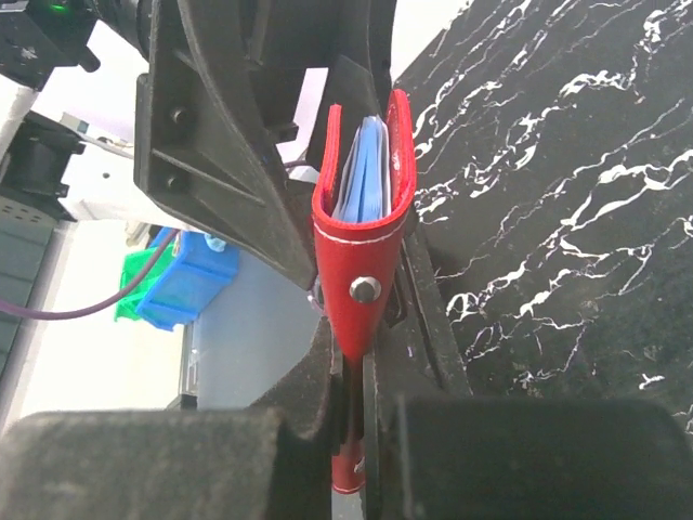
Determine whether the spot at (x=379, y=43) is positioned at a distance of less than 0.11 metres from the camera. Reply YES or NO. NO.
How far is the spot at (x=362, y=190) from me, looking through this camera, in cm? 10.4 centimetres.
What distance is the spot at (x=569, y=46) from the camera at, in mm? 436 millimetres.
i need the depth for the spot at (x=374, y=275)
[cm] 9.7 centimetres.
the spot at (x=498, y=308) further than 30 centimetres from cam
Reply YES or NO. YES.
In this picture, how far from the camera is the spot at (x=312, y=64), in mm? 217 millimetres.
